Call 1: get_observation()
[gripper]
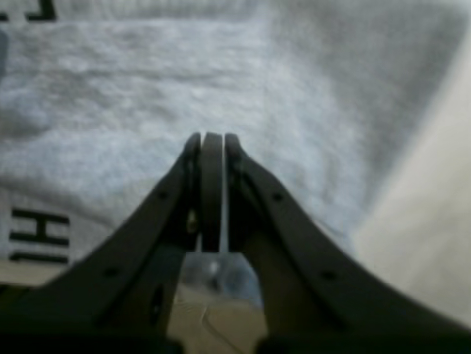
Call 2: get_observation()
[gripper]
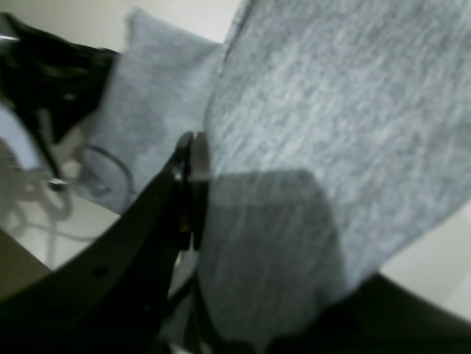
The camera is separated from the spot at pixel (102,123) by 23.8 centimeters.
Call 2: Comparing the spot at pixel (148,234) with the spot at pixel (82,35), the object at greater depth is the spot at pixel (82,35).
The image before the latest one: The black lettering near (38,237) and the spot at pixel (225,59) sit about 16.1 centimeters from each other.
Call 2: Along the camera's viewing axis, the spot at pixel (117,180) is 23.9 centimeters out.
